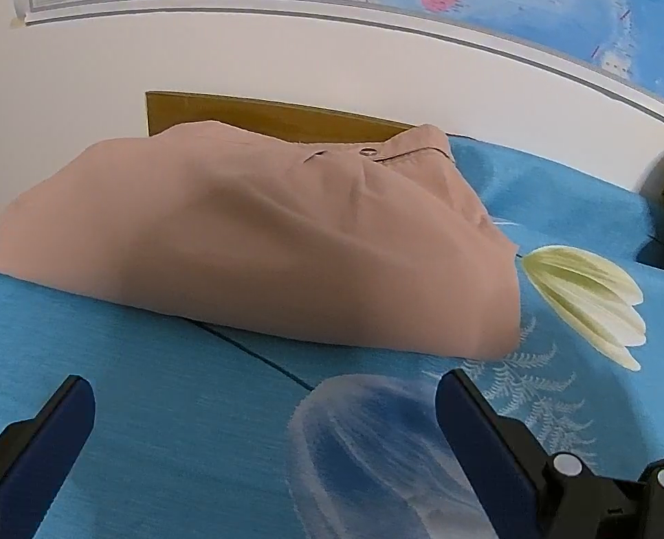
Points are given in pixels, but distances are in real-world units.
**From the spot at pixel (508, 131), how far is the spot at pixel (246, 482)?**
As the crow flies, the spot at pixel (508, 131) to the spot at pixel (246, 482) is 38.1 cm.

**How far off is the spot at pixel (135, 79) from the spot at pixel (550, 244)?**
The 3D distance between the spot at pixel (550, 244) and the spot at pixel (135, 79) comes to 48.0 cm.

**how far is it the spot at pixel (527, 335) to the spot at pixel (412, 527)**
The segment joining the spot at pixel (527, 335) and the spot at pixel (412, 527) has a length of 14.5 cm.

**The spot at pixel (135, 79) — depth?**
Measured from the camera, the spot at pixel (135, 79) is 42.3 cm away.

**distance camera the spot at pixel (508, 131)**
The spot at pixel (508, 131) lies at roughly 38.4 cm from the camera.

